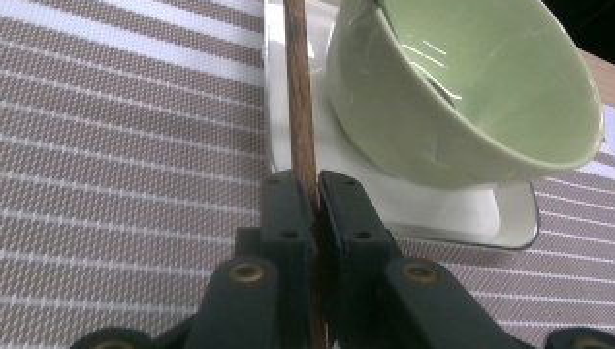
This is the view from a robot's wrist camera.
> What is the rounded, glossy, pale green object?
A bowl
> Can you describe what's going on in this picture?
A dark two-fingered gripper holds a thin brown wooden stick above a table setting. Beside the stick, a tilted bowl sits on a white dish with a dark rim. Underneath is a woven surface with stripes.
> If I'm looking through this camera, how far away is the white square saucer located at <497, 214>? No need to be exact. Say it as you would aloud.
Twenty-three centimetres.
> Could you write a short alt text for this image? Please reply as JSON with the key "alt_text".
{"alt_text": "Black gripper holding a thin wooden stick next to a green bowl on a white tray, over a striped woven mat"}
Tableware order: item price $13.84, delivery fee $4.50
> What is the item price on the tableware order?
The item price is $13.84.
